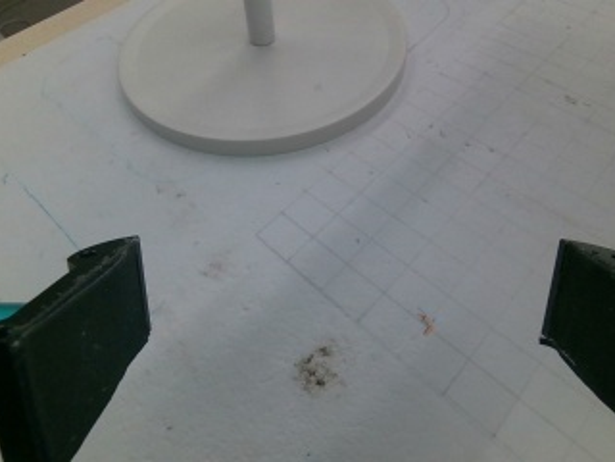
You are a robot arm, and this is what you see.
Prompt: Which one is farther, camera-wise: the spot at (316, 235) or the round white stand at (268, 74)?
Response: the round white stand at (268, 74)

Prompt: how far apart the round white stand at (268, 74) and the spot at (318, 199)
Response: 4.2 inches

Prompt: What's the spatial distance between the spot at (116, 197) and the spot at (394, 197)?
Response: 6.5 inches

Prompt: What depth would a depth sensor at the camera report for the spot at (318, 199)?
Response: 9.5 inches

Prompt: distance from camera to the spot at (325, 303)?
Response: 8.1 inches

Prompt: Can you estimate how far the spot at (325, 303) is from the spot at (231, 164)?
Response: 4.3 inches

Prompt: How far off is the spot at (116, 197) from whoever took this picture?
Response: 9.8 inches

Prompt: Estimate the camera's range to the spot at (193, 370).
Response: 7.6 inches

